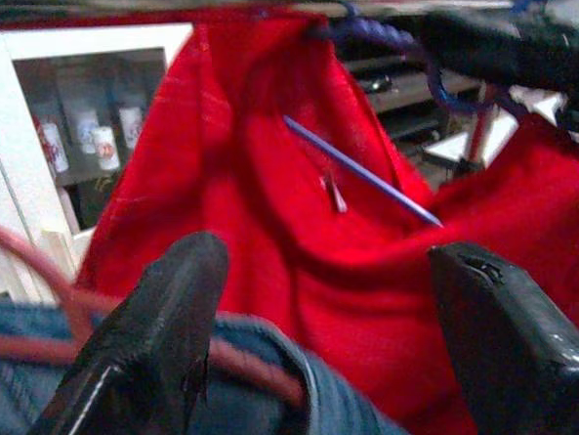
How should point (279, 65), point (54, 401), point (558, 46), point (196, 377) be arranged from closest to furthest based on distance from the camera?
1. point (54, 401)
2. point (196, 377)
3. point (558, 46)
4. point (279, 65)

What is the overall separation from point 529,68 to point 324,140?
12.5cm

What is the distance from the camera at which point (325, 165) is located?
26.4cm

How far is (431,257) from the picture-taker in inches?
3.96

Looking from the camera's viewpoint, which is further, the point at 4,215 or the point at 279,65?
the point at 4,215

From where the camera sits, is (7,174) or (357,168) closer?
(357,168)

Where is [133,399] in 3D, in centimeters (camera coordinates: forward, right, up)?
(6.0, -2.4, -2.7)

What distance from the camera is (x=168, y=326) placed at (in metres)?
0.06

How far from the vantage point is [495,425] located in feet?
0.23

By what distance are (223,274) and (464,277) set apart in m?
0.06

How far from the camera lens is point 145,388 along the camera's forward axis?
0.06 m

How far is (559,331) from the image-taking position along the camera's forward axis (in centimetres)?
6.1

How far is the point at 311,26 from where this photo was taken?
9.33 inches

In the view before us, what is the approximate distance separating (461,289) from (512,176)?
14.1 centimetres

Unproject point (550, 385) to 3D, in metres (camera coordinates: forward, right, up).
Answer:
(0.057, 0.038, -0.024)

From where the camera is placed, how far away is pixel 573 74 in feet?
0.53

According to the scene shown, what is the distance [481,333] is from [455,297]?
1.2cm

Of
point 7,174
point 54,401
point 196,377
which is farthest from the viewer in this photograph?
point 7,174

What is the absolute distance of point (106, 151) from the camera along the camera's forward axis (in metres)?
0.84

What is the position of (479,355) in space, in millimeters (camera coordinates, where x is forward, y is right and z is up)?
(74, 36, -26)

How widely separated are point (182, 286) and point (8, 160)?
0.75 m

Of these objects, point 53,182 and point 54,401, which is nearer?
point 54,401

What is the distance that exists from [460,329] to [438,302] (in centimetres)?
1.2
